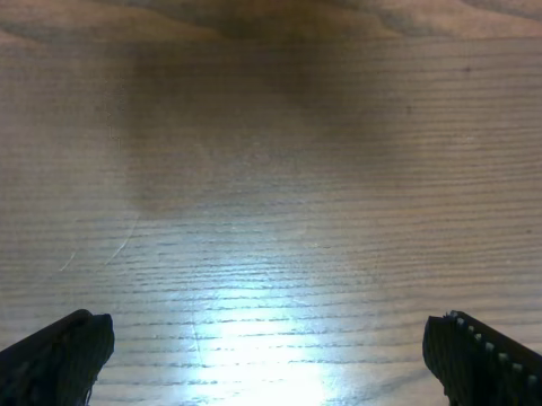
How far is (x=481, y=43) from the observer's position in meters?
0.19

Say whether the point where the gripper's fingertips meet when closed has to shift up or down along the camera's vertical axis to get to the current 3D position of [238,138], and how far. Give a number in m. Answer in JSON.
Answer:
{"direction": "up", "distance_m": 0.066}

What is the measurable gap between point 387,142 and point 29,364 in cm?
17.3

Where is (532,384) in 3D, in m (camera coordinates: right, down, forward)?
(0.047, 0.033, 0.065)

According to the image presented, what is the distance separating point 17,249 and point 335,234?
15.6cm

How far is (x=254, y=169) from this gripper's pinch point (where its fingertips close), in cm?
10.1

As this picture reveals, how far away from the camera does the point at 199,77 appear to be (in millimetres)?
173

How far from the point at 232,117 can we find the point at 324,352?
135 millimetres

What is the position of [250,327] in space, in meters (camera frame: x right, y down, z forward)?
(-0.011, 0.066, 0.193)

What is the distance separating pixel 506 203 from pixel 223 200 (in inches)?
6.21

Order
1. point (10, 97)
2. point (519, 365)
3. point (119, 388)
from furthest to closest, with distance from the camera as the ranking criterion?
1. point (119, 388)
2. point (10, 97)
3. point (519, 365)

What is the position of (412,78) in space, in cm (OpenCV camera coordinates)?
(7.3, -6.4, 18.8)

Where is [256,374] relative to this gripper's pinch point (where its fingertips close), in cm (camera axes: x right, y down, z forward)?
(-0.7, 5.9, 10.2)

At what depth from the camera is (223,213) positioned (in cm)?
18.3

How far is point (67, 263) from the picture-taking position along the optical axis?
176mm

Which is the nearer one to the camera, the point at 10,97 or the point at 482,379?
the point at 482,379

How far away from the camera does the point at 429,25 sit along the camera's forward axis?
185 millimetres

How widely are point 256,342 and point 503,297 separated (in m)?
0.14

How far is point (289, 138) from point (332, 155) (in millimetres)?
24

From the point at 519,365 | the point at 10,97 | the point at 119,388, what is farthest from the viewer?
the point at 119,388

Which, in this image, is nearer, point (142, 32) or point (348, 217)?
point (142, 32)

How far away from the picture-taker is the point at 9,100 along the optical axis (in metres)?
0.16

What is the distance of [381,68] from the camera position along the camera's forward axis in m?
0.18

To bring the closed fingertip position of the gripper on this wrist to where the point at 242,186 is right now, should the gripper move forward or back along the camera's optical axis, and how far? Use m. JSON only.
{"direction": "forward", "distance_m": 0.088}

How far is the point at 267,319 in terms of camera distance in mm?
194

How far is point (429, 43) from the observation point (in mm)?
186
